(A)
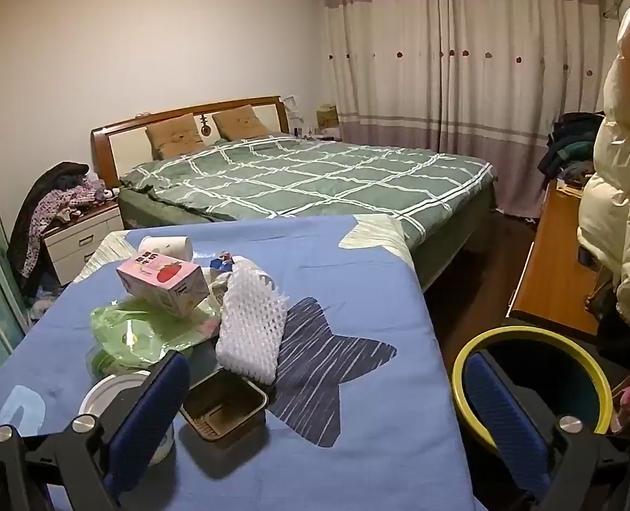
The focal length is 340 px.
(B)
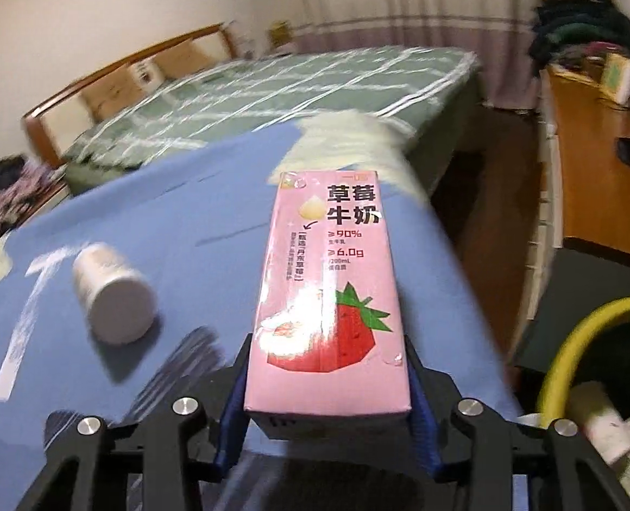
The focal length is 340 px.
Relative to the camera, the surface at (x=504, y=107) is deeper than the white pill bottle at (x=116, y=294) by 1.99 m.
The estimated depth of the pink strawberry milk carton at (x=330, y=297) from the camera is 0.11 m.
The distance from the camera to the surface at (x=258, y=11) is 2.68 m.
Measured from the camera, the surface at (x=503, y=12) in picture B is 1.68 m away.
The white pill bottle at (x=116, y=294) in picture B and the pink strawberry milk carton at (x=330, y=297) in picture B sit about 0.14 m from each other.
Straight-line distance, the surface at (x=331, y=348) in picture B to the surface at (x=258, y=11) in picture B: 3.64 m.
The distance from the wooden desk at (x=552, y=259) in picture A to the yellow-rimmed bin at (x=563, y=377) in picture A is 0.60 m.
